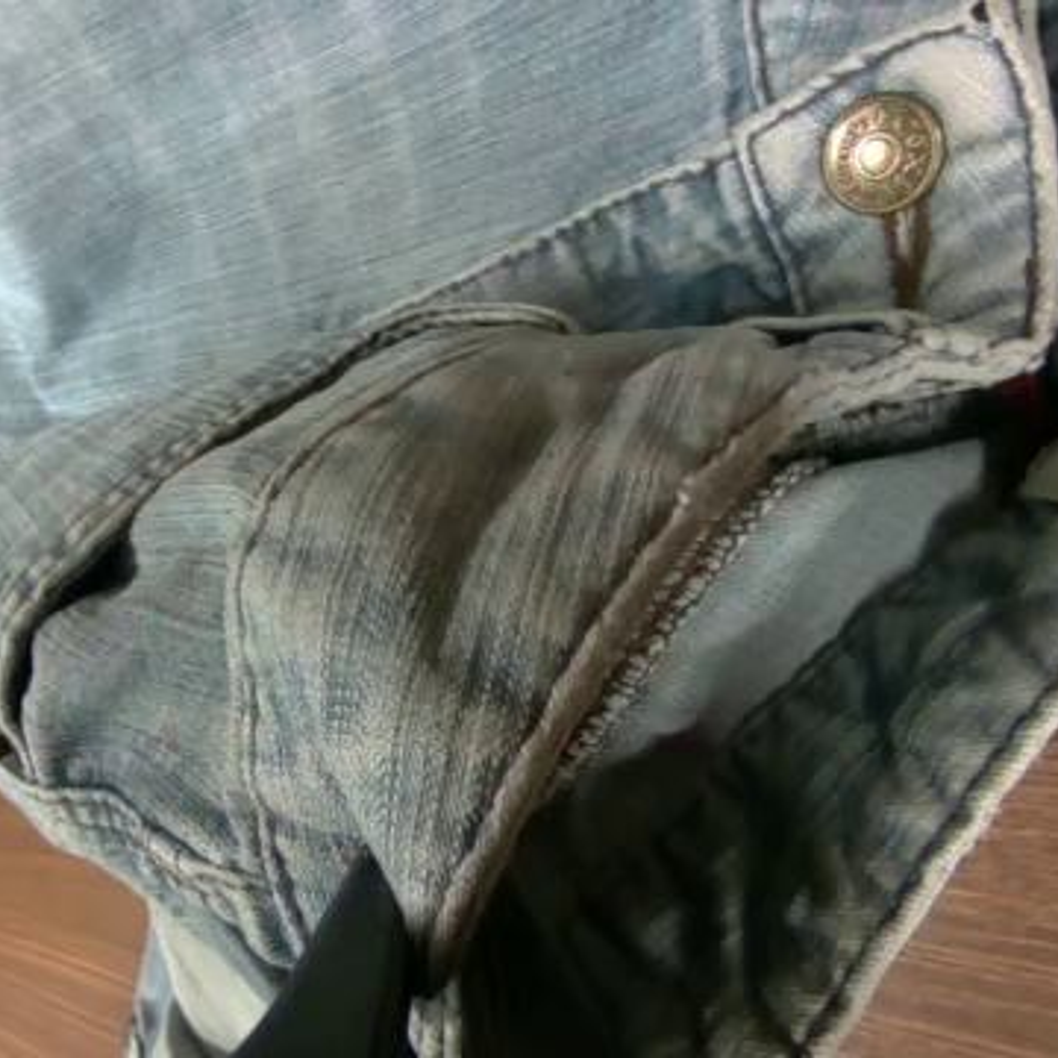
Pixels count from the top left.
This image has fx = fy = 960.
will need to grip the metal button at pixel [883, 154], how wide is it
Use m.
0.017m
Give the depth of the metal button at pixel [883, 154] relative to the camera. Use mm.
143mm
